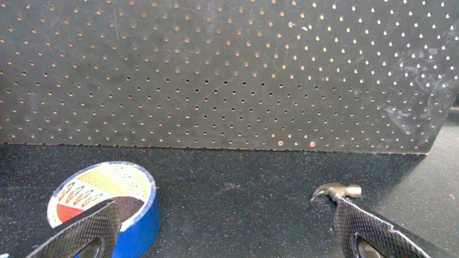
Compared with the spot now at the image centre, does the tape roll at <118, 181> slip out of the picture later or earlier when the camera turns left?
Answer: Later.
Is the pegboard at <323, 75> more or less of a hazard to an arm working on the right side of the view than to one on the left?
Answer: More.
